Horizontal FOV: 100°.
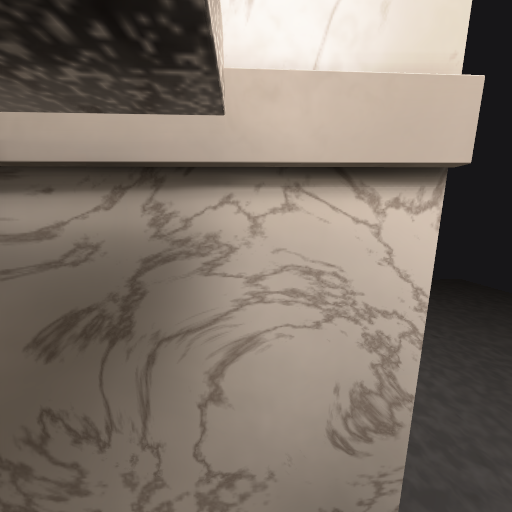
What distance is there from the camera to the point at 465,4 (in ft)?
0.87

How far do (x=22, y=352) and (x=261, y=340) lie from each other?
35.1 cm

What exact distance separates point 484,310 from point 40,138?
8.049 ft

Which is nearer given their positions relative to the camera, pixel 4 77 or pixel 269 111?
pixel 4 77

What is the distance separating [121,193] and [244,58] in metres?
0.23

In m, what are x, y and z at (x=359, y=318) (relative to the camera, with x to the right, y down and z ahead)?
(0.164, 0.099, 0.334)

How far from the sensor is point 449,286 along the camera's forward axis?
7.017ft

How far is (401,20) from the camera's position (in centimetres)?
26.3

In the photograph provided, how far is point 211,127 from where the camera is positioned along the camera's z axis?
0.797ft

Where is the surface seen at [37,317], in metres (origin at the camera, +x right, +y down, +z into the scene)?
(-0.311, 0.088, 0.301)

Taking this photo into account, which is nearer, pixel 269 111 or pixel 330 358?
pixel 269 111

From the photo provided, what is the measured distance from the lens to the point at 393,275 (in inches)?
12.77

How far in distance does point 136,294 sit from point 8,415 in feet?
0.93

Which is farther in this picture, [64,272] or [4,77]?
[64,272]

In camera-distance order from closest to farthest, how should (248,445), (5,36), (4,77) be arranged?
(5,36) < (4,77) < (248,445)

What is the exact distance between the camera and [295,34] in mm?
258

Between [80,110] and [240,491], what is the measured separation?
584mm

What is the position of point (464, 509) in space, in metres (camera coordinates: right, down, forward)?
(0.515, 0.626, 0.521)

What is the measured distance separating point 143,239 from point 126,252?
3.0 cm

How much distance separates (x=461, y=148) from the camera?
0.871 ft

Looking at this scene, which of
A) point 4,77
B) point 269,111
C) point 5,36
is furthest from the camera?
point 269,111

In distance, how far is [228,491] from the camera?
38.0cm

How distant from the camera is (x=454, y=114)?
10.14 inches
